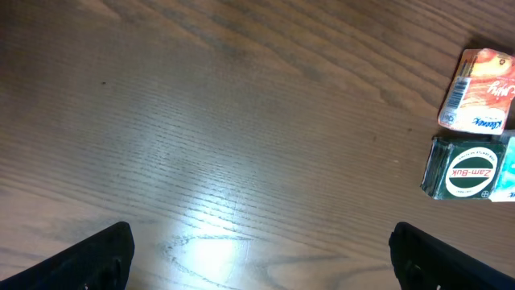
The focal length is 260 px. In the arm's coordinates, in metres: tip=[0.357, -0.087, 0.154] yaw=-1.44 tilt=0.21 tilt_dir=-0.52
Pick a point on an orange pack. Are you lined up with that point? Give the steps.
Orange pack: pixel (481, 91)
Where the gripper would land: (236, 131)
Error right in the picture ≈ 0.220 m
Error up in the picture ≈ 0.043 m
Picture right, in the arm's axes = (cos(yaw), sin(yaw)) = (cos(-1.44), sin(-1.44)) = (0.130, -0.991)
Picture up, in the arm's axes = (-sin(yaw), cos(yaw)) = (0.991, 0.130)
Move = error right * picture right + error up * picture up = 0.220 * (0.130, -0.991) + 0.043 * (0.991, 0.130) = (0.071, -0.212) m
Goal = tip + move = (0.357, -0.087) + (0.071, -0.212) = (0.428, -0.299) m
Length of the move = sqrt(0.071^2 + (-0.212)^2) = 0.224 m
Lined up (within 0.02 m)? 0.224 >= 0.02, so no
